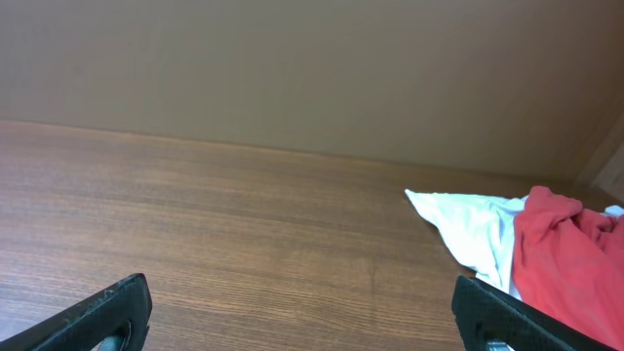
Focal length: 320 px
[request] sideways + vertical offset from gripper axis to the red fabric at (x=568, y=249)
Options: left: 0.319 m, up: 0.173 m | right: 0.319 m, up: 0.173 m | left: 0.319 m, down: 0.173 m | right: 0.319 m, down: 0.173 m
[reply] right: 0.319 m, down: 0.173 m
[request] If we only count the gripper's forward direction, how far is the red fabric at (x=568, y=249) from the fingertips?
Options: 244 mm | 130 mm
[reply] 244 mm
